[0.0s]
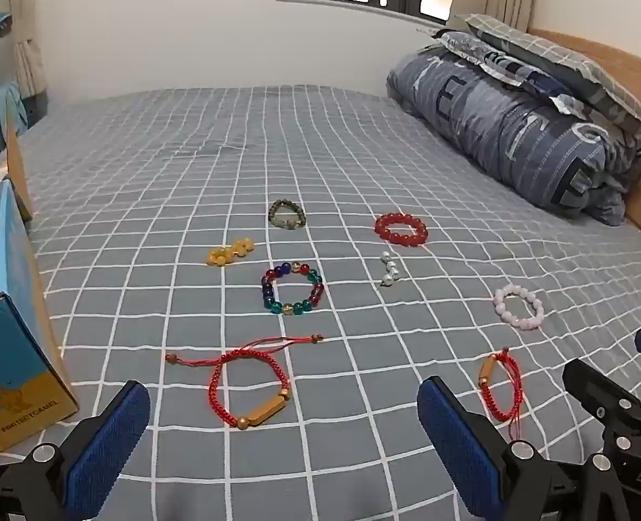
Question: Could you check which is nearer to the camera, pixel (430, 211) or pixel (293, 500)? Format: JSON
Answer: {"result": "pixel (293, 500)"}

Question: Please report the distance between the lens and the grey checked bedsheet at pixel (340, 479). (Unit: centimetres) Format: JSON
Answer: {"result_cm": 17.0}

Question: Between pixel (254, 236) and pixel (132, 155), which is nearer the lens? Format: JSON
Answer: {"result": "pixel (254, 236)"}

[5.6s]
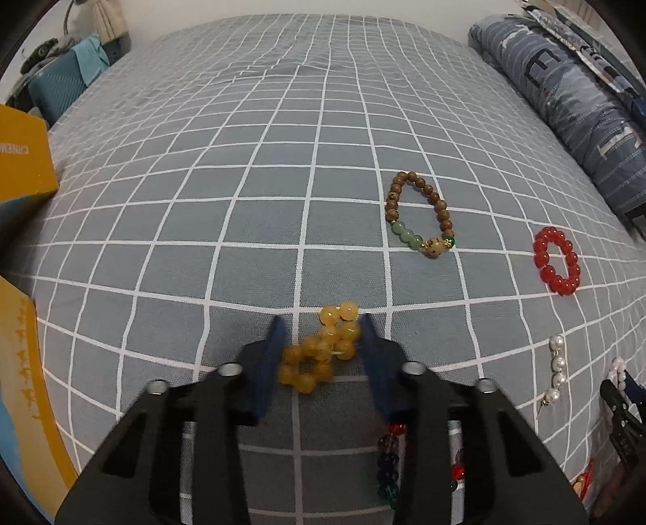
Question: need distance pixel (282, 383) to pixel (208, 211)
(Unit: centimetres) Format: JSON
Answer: {"result_cm": 11.8}

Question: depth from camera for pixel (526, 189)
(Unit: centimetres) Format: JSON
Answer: {"result_cm": 20.0}

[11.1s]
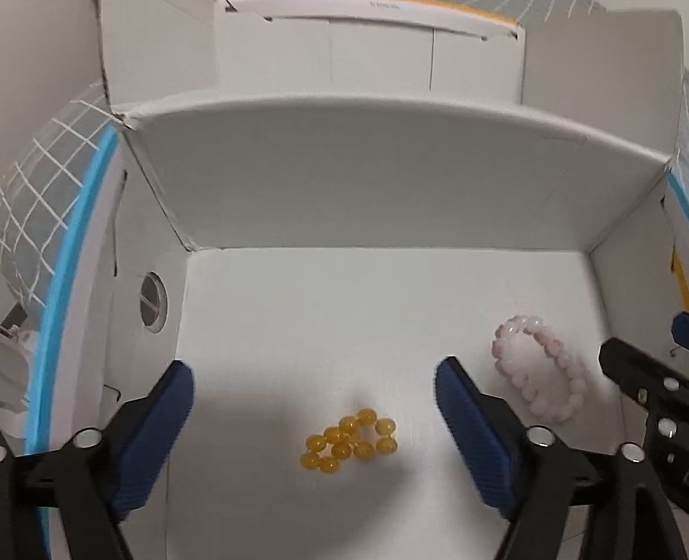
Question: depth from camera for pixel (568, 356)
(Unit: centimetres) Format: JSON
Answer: {"result_cm": 21.9}

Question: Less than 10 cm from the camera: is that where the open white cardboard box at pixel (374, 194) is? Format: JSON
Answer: {"result": false}

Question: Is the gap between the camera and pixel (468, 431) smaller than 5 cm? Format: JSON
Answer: {"result": false}

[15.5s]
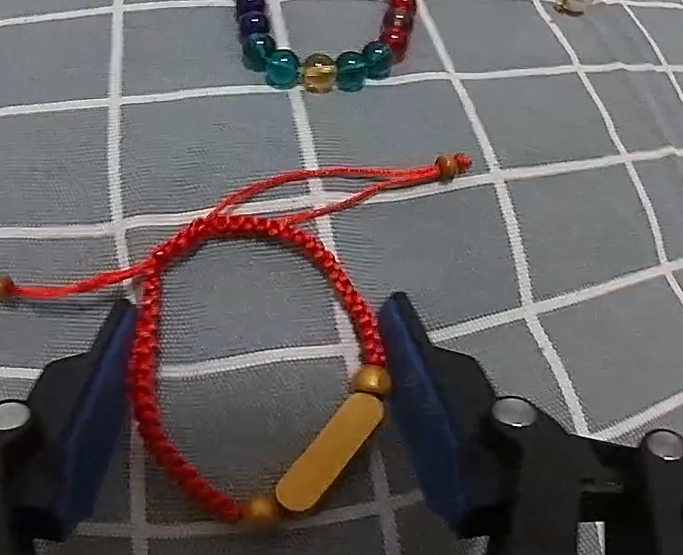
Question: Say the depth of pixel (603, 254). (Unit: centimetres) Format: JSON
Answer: {"result_cm": 13.7}

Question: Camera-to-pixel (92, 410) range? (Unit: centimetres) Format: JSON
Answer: {"result_cm": 8.1}

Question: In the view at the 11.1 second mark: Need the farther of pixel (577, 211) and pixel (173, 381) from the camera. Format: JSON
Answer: {"result": "pixel (577, 211)"}

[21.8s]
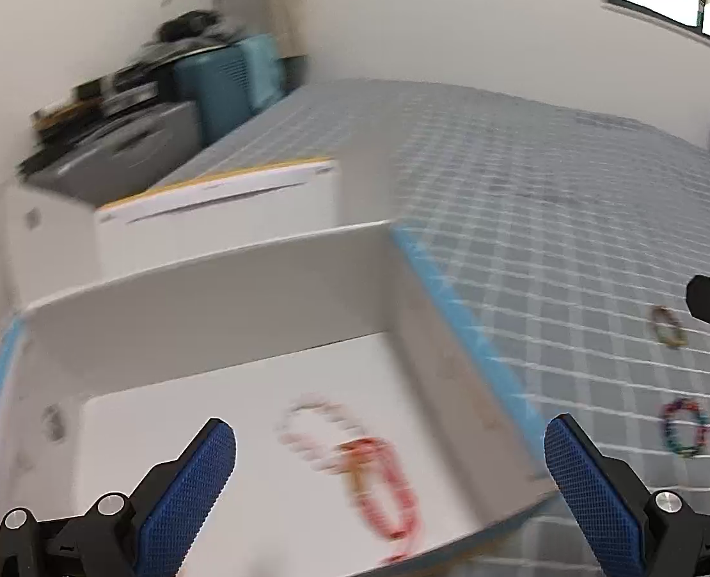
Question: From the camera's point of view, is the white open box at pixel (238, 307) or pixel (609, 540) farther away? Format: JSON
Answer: {"result": "white open box at pixel (238, 307)"}

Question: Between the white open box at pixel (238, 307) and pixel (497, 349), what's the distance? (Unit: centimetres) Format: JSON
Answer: {"result_cm": 23.9}

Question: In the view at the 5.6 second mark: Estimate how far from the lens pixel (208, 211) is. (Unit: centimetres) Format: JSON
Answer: {"result_cm": 15.3}

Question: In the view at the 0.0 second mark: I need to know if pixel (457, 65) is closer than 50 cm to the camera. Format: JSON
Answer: {"result": false}

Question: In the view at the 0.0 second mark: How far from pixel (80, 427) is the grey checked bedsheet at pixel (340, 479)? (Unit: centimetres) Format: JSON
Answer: {"result_cm": 15.9}

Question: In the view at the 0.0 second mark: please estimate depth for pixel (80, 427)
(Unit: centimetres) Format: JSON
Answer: {"result_cm": 6.5}

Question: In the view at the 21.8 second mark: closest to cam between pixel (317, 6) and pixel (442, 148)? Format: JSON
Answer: {"result": "pixel (442, 148)"}

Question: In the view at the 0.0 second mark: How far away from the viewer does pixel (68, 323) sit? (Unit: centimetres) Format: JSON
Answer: {"result_cm": 23.5}

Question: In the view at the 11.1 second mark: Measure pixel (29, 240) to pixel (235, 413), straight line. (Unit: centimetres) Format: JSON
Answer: {"result_cm": 25.4}

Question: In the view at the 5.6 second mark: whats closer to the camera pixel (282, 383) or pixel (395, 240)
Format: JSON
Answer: {"result": "pixel (282, 383)"}

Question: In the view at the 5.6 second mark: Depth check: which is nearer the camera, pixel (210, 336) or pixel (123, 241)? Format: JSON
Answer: {"result": "pixel (210, 336)"}

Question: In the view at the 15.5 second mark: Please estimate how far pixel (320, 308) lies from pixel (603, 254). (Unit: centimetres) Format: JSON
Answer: {"result_cm": 7.9}

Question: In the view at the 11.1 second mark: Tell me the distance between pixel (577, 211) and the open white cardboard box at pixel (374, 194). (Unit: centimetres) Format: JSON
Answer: {"result_cm": 14.9}

